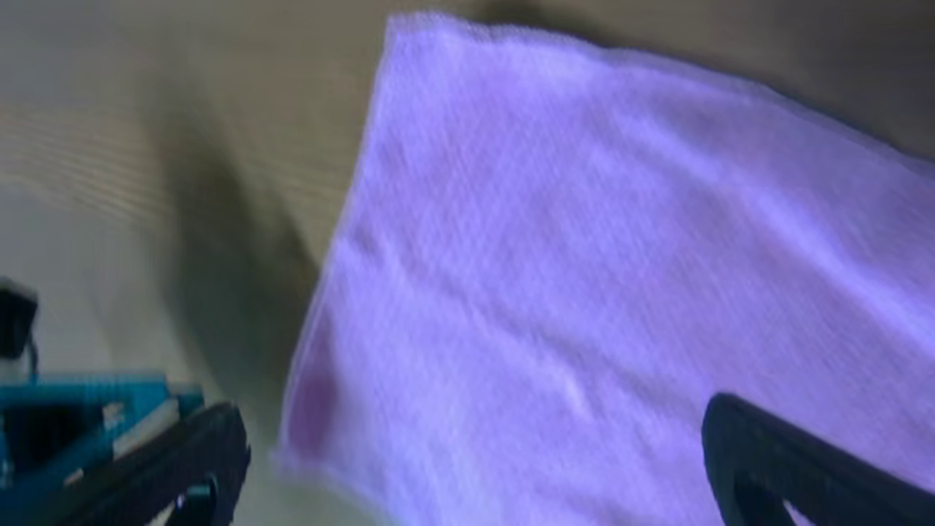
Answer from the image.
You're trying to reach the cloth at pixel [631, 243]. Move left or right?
Should be right.

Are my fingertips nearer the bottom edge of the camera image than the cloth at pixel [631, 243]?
Yes.

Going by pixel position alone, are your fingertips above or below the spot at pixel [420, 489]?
In the shot, the fingertips are above the spot at pixel [420, 489].

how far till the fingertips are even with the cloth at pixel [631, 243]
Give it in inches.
Approx. 5.6in.

